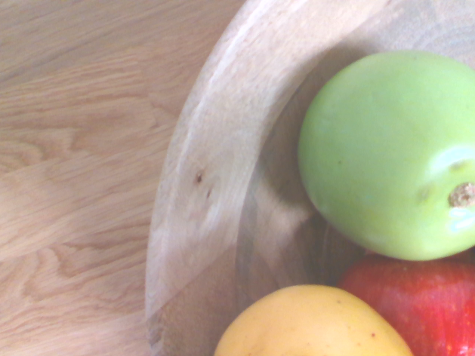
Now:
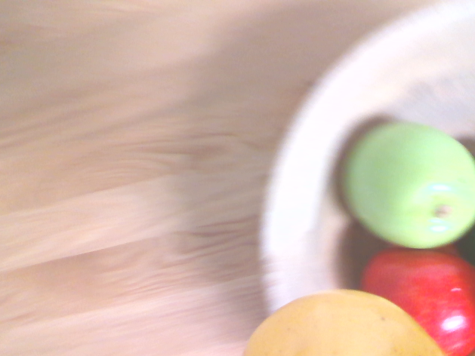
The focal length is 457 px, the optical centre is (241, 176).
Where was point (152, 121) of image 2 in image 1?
[12, 81]
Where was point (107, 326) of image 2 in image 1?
out of view
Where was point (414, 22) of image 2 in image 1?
out of view
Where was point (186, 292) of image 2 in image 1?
[75, 332]
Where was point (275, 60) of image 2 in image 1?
out of view
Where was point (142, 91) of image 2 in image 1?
out of view
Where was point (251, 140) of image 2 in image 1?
[162, 103]
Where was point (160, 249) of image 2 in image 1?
[33, 271]
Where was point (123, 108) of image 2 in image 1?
out of view
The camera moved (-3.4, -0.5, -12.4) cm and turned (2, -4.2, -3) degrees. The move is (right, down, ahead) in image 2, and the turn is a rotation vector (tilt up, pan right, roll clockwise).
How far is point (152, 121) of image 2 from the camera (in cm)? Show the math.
Same point in image 1: (12, 81)
Lens distortion: small
With the camera's turn undone = (12, 81) rotated by (-2, 4.2, 3) degrees = (58, 90)
Disparity in x = 58 − 152 = -94 px
Pixels from centre = 58 − 241 = -183 px
Depth = (focal length × move right − pixels from centre × move ahead) / disparity = (457 × (-3.4) − (-183) × (-12.4)) / (-94) = (-1553.8 − 2269.2) / (-94) = -3823 / (-94) = 40.7 cm
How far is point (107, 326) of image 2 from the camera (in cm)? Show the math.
Same point in image 1: out of view, so can't triangulate
Depth by eye ≈ 39.9 cm
